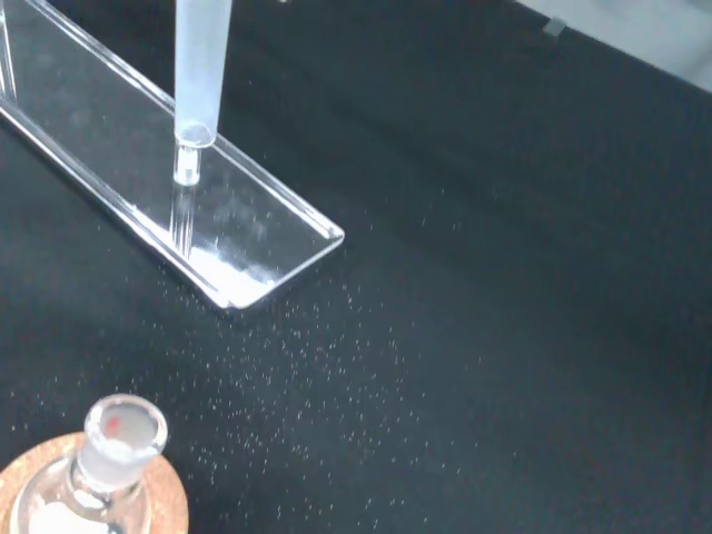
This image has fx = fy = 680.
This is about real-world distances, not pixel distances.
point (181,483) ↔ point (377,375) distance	0.119 m
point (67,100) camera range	0.470 m
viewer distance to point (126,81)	0.500 m
